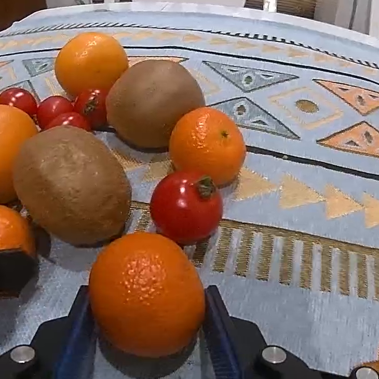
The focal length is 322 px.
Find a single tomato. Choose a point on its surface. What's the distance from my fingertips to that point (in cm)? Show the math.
Where the fingertips would meet: at (149, 304), depth ~ 12.9 cm
Single tomato: at (185, 206), depth ~ 13.6 cm
Forward = object depth - fingertip depth = 13.6 - 12.9 = 0.7 cm
Right of the fingertips ~ 1.5 cm
Down from the fingertips ~ -4.0 cm
Distance = sqrt(forward**2 + right**2 + down**2) = sqrt(0.7**2 + 1.5**2 + (-4.0)**2) = 4.3 cm
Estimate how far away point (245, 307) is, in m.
0.131
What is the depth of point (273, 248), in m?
0.148
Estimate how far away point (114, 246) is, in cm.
11.2
